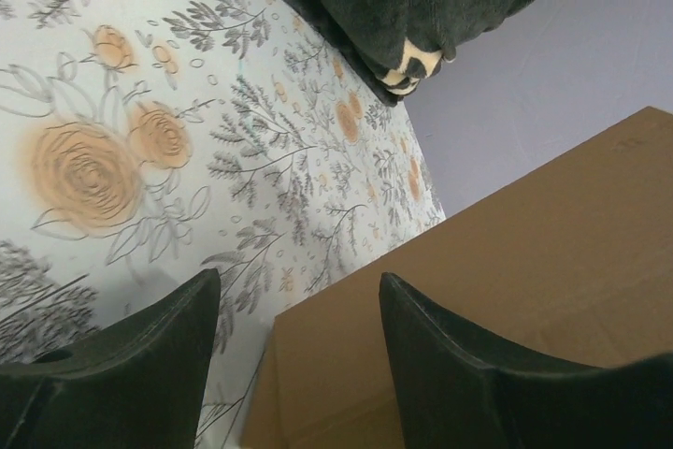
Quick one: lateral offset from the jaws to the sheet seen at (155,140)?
About 6.1 cm to the left, I think.

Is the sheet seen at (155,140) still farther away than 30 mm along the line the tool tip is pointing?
Yes.

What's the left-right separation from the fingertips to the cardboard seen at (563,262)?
8.6 cm to the right, approximately.

